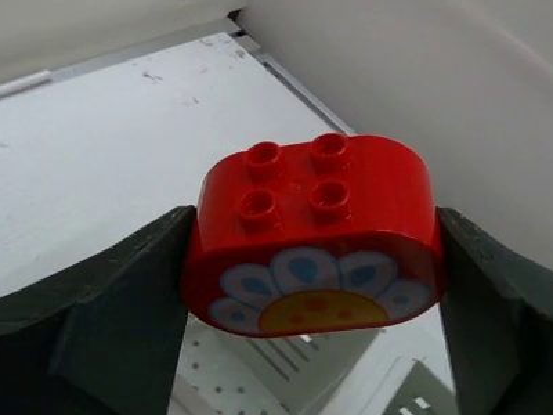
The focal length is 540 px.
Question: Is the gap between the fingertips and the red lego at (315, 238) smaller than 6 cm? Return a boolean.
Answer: true

